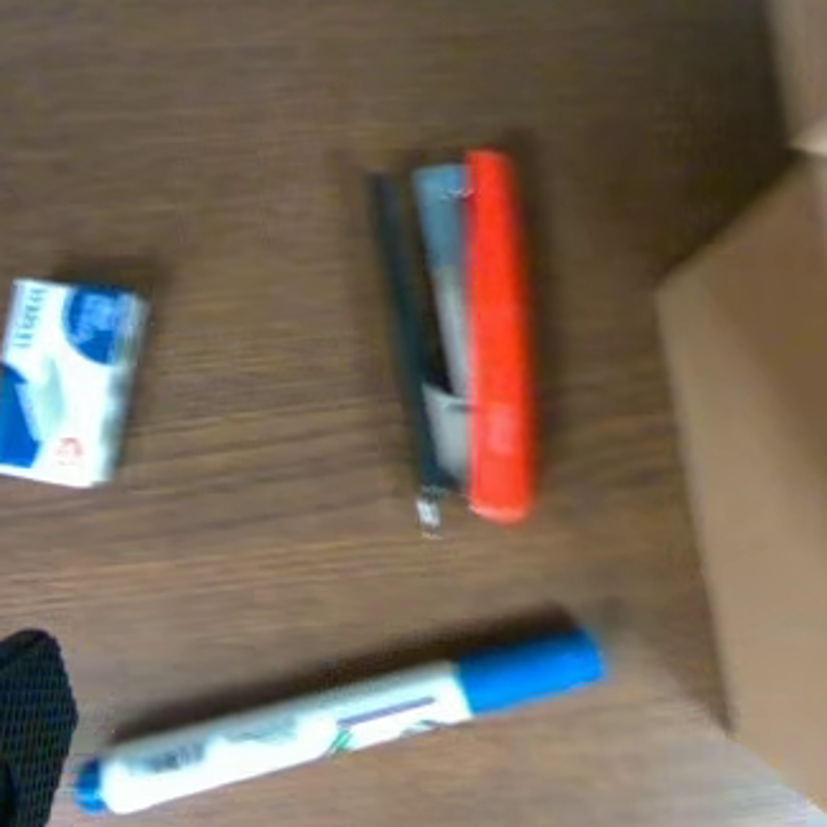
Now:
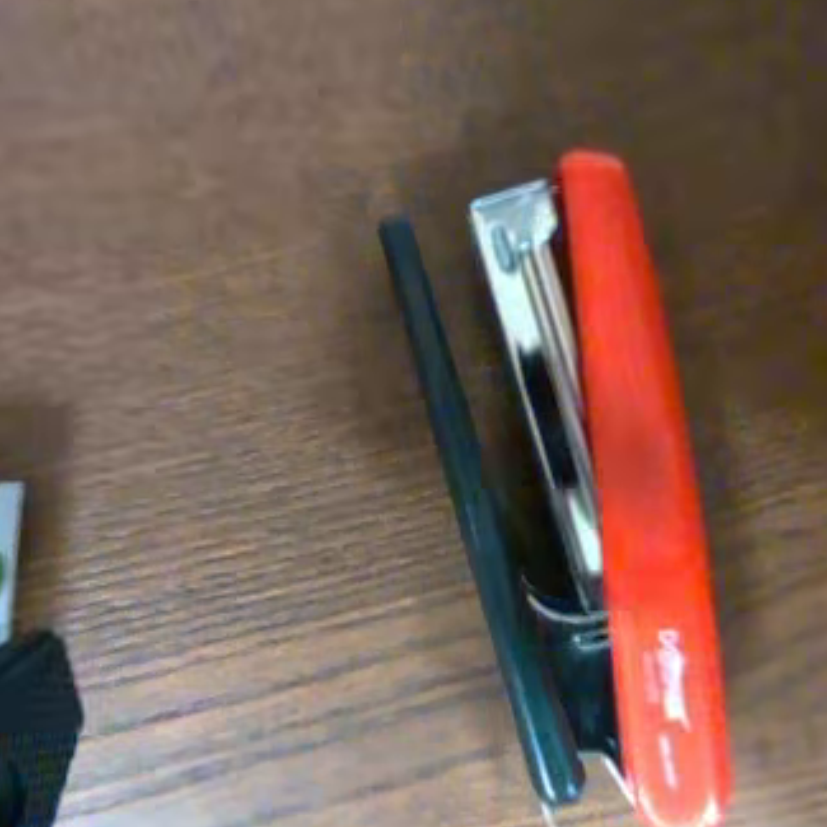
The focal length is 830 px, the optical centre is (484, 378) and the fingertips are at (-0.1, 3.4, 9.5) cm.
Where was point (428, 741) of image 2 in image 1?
[363, 482]
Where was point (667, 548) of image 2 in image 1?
[504, 369]
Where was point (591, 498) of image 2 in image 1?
[466, 338]
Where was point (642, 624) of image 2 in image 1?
[487, 406]
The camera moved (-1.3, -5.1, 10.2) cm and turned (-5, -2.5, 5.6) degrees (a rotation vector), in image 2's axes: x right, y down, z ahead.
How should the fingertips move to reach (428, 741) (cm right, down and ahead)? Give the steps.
Same point in image 1: (363, 482)
Lens distortion: small
Corrected for the turn = (363, 482) rotated by (5, 2.5, -5.6) degrees = (408, 418)
Shift in y = 418 - 741 = -323 px
Pixels from centre = 418 - 378 = 40 px
Depth = (focal length * move down - pixels from centre * move ahead) / shift = (830 * (-5.1) - 40 * 10.2) / (-323) = (-4233 - 408) / (-323) = -4641 / (-323) = 14.4 cm
Right of the camera = (x - centre x) * depth / focal length = (428 - 484) * 14.4 / 830 = -1.0 cm
Down from the camera = (y - centre y) * depth / focal length = (741 - 378) * 14.4 / 830 = 6.3 cm
From the fingertips = (right, down, depth) - fingertips = (-1.0, 6.3, 14.4) - (-0.1, 3.4, 9.5) = (-0.9, 2.9, 4.9) cm
Would the fingertips close on that exact spot? no
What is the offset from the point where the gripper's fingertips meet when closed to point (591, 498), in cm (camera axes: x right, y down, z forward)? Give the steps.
Same point in image 1: (466, 338)
Lens distortion: small
Corrected for the turn = (466, 338) rotated by (5, 2.5, -5.6) degrees = (495, 265)
Shift in y = 265 - 498 = -233 px
Pixels from centre = 265 - 378 = -113 px
Depth = (focal length * move down - pixels from centre * move ahead) / shift = (830 * (-5.1) - (-113) * 10.2) / (-233) = (-4233 - (-1152.6)) / (-233) = -3080.4 / (-233) = 13.2 cm
Right of the camera = (x - centre x) * depth / focal length = (591 - 484) * 13.2 / 830 = 1.7 cm
Down from the camera = (y - centre y) * depth / focal length = (498 - 378) * 13.2 / 830 = 1.9 cm
From the fingertips = (right, down, depth) - fingertips = (1.7, 1.9, 13.2) - (-0.1, 3.4, 9.5) = (1.8, -1.5, 3.7) cm
Would the fingertips close on that exact spot? no
